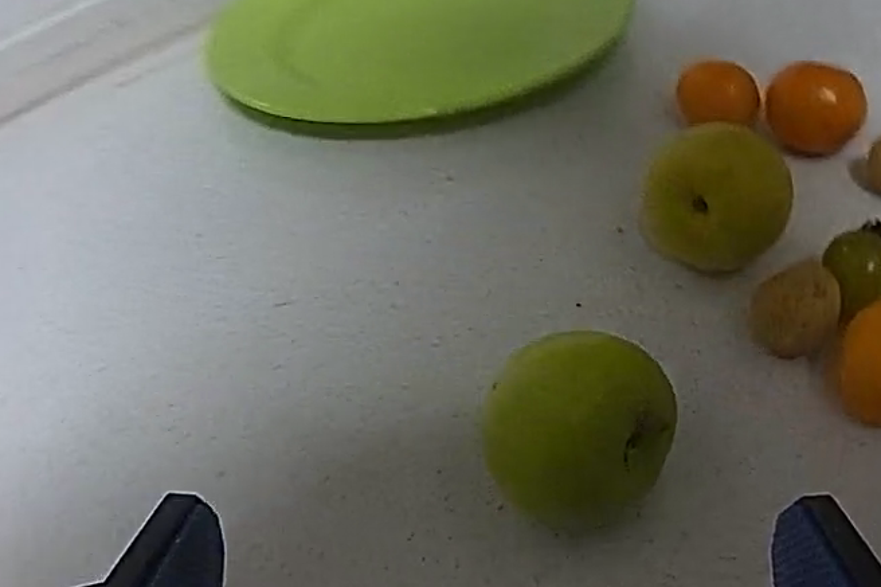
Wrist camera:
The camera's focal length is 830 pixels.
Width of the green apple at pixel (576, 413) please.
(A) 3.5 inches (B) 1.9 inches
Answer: B
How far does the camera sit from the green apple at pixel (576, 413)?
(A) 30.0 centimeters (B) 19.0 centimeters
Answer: B
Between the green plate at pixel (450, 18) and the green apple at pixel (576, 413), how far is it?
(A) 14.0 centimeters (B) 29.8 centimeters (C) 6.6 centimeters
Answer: B
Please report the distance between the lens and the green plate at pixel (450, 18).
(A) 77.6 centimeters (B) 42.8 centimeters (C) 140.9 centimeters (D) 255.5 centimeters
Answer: B
